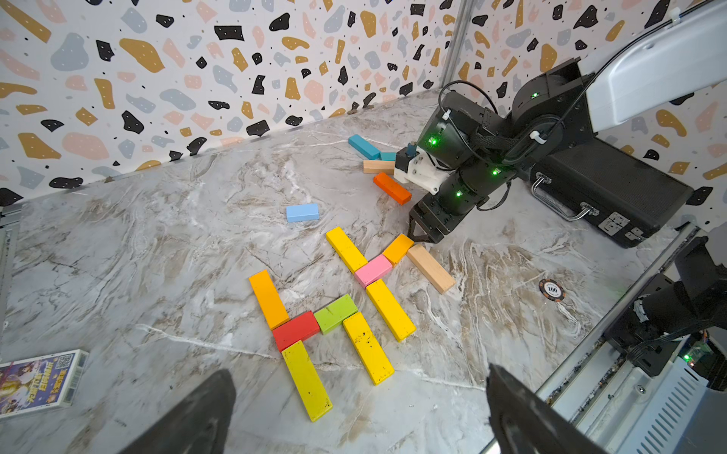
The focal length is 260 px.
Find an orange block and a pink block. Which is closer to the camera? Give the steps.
Orange block: at (384, 182), depth ≈ 54.7 cm
Pink block: at (375, 270), depth ≈ 41.7 cm
Compare the depths: 41.7 < 54.7
Closer: pink block
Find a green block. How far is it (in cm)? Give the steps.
Pixel: (331, 316)
Opposite edges: (318, 324), (354, 303)
Size in the image = √((354 − 318)² + (324 − 303)²) = 42 px
Actual size ≈ 5.8 cm
Depth = focal length × actual size ÷ size in the image = 260 × 5.8 ÷ 42 = 35.9 cm
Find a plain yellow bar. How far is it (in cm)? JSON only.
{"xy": [397, 320], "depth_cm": 37.2}
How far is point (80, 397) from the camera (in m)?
0.308
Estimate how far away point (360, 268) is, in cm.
41.8
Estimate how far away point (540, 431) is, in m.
0.065
